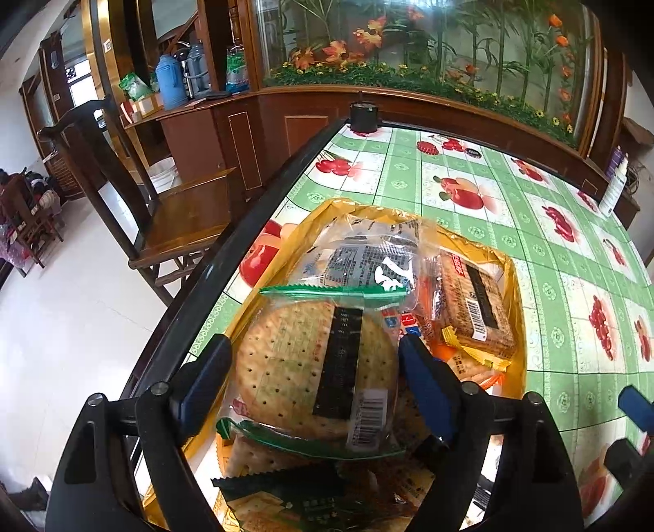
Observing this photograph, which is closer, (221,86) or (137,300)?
(221,86)

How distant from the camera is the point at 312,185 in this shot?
30.9 centimetres

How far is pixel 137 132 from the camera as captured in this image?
1.254 m

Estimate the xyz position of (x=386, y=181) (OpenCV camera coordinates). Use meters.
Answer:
(0.099, -0.120, 0.322)

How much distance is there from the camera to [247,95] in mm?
1014

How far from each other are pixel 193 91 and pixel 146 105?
0.379 metres

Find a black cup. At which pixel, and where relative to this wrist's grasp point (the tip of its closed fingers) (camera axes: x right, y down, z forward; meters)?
(363, 116), offset (0.097, -0.335, 0.296)

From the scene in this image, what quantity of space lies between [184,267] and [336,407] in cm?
82.3

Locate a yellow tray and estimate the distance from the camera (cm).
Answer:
(519, 327), 13.3 cm

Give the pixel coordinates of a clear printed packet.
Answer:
(367, 254)

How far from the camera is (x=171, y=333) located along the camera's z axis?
0.589 ft

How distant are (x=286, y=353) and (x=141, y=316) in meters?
1.331

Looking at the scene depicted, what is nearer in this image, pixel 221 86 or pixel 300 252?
pixel 300 252

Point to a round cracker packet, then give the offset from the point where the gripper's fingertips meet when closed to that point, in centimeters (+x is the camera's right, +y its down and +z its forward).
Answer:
[311, 368], offset (-0.1, 0.6, -3.3)

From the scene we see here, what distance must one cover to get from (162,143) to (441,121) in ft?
5.910

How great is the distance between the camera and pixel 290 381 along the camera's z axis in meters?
0.094

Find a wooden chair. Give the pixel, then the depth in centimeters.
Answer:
[180,213], 77.3 centimeters

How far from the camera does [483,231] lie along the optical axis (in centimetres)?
25.0

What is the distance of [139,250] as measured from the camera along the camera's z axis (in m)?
0.657

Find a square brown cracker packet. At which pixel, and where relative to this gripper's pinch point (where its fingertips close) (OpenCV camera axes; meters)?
(476, 303), offset (0.106, -0.012, 0.008)

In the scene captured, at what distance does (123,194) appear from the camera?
60.5 cm

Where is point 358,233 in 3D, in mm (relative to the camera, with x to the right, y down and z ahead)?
(31, -24, 173)

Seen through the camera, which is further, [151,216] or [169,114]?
[169,114]
